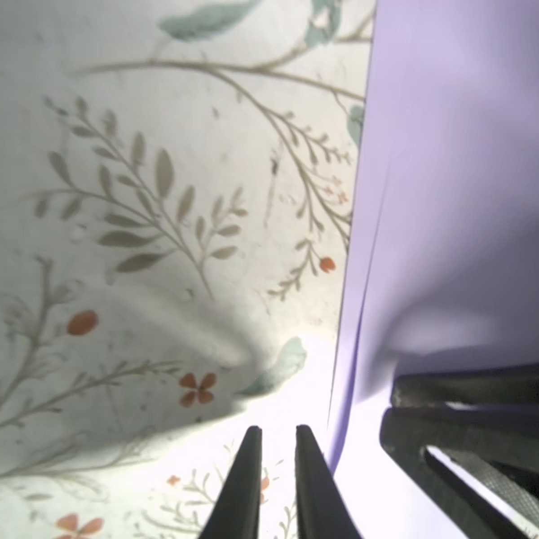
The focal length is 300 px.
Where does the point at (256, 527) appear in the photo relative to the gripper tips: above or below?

below

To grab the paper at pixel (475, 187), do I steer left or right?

right

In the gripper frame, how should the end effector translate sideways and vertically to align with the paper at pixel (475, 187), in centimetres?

7.6 to the right; 6.2 up

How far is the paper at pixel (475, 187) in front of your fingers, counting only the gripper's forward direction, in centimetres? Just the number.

5.2

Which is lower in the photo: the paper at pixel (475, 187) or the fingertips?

the fingertips

